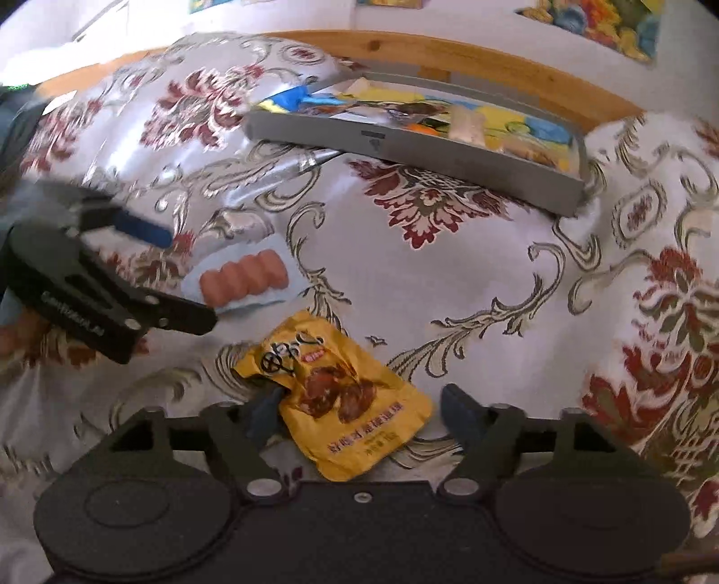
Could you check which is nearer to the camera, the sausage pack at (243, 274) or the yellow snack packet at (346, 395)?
the yellow snack packet
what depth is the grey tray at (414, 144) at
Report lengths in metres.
0.257 m
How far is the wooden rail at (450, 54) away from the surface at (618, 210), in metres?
0.359 m
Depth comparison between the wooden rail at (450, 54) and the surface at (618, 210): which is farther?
the wooden rail at (450, 54)
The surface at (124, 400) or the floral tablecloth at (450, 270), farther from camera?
the floral tablecloth at (450, 270)
